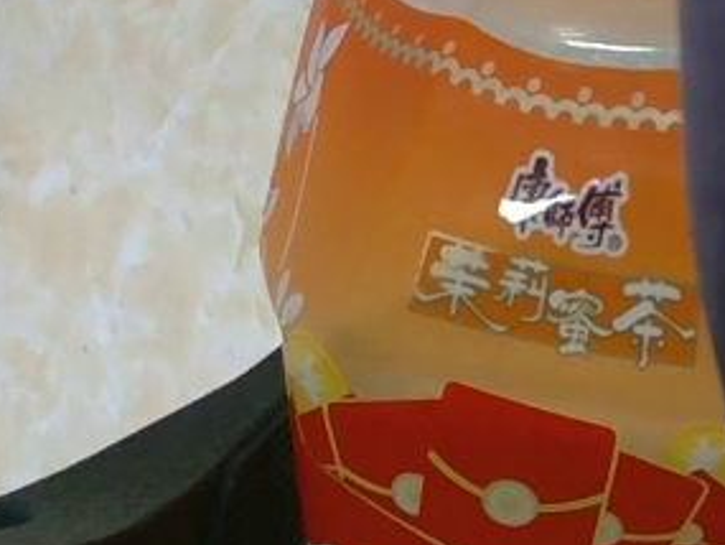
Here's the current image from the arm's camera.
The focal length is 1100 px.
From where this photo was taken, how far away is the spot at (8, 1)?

Approx. 495 mm.

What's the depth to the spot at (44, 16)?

Approx. 481 mm.

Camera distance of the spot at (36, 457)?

Approx. 461 mm.

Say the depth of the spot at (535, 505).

Approx. 90 mm.

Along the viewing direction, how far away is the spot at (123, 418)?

Approx. 436 mm.

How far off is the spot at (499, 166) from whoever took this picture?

Approx. 83 mm.

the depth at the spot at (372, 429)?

Approx. 92 mm.

